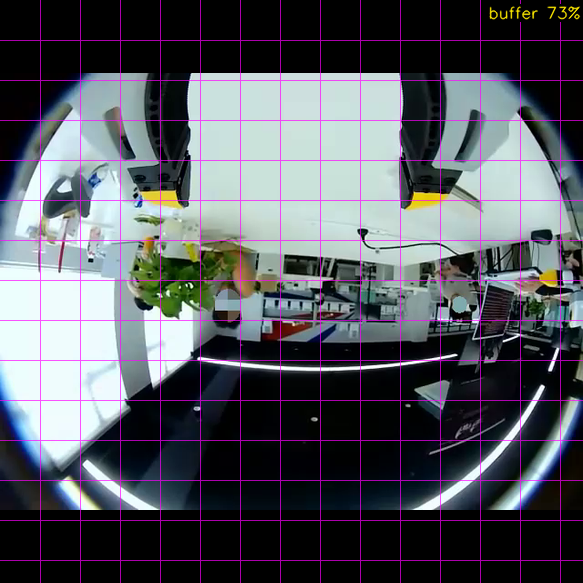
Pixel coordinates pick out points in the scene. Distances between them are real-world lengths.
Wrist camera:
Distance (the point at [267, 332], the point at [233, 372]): 1.77 metres
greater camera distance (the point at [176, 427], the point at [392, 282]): the point at [392, 282]
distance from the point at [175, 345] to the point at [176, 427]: 1.78 metres
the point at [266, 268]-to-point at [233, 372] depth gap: 0.62 metres
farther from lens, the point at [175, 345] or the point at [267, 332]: the point at [267, 332]
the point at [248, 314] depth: 5.07 metres
